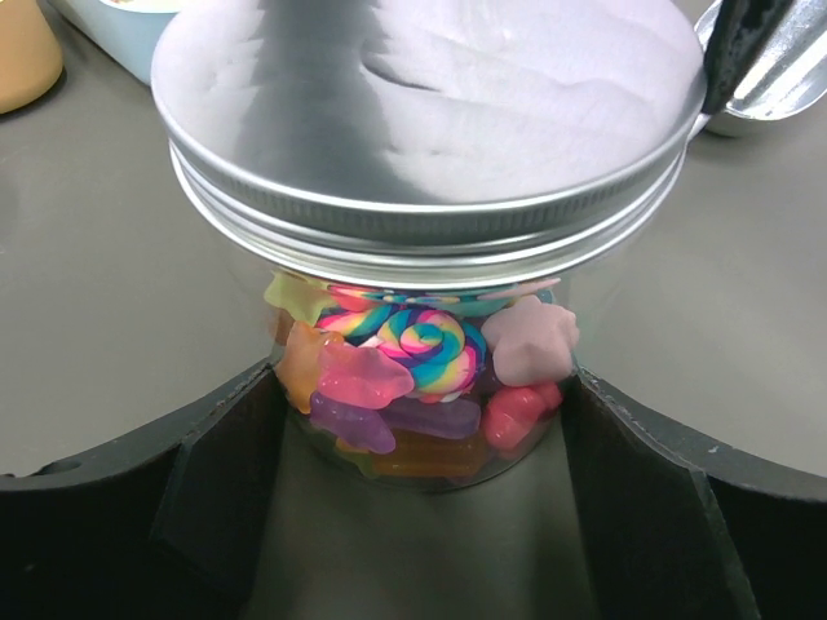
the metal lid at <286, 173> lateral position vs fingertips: 1.8cm to the left
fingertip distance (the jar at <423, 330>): 6.1cm
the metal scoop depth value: 19.3cm
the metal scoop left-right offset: 13.9cm to the right
